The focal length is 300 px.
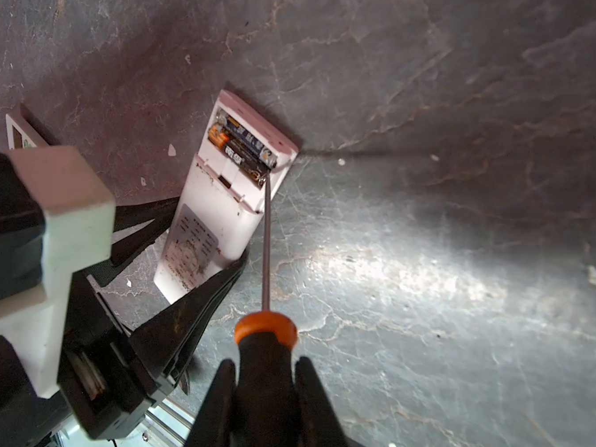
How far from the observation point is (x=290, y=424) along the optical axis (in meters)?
0.074

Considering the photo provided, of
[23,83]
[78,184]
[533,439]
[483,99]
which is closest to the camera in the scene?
[78,184]

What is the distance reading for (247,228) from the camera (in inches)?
6.59

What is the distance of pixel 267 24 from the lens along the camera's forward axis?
0.141 metres

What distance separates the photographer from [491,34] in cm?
10.7

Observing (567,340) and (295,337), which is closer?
(295,337)

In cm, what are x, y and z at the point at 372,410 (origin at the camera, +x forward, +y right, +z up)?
(17.8, 4.0, -9.6)

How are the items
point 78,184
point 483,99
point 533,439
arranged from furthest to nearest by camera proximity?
1. point 533,439
2. point 483,99
3. point 78,184

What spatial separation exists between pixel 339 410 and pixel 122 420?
0.121 metres

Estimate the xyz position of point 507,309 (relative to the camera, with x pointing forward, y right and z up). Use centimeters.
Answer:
(13.0, 8.0, -3.1)

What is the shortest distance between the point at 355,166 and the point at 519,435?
0.125m

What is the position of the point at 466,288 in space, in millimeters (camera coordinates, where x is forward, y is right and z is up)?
(135, 68, -24)

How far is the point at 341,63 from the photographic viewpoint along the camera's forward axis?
131mm

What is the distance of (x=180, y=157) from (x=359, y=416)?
0.187m

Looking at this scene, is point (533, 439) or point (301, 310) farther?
point (301, 310)

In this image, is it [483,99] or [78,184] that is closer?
[78,184]

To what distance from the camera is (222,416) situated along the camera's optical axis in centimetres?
7.3

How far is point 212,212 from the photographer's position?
173 mm

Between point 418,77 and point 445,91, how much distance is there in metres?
0.011

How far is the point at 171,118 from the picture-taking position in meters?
0.191

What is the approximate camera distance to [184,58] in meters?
0.171

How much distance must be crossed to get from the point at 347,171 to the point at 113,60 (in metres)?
0.198
